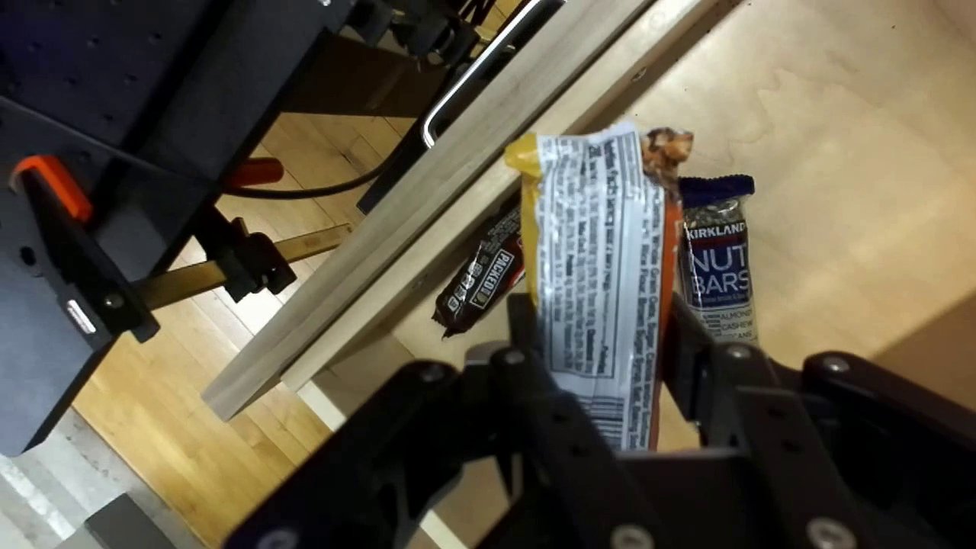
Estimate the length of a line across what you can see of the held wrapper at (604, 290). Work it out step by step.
True size: about 3.8 cm
Opposite edges: (533, 303), (675, 278)
Size in the image = sqrt((675 - 533)^2 + (303 - 278)^2) = 144 px
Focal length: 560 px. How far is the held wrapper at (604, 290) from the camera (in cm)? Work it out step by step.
Distance = focal length * true size / size in the image = 560 * 3.8 / 144 = 14.8 cm
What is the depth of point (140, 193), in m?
0.300
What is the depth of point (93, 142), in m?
0.265
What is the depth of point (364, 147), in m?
1.108
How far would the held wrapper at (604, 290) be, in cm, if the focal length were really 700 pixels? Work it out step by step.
Distance = focal length * true size / size in the image = 700 * 3.8 / 144 = 18.5 cm
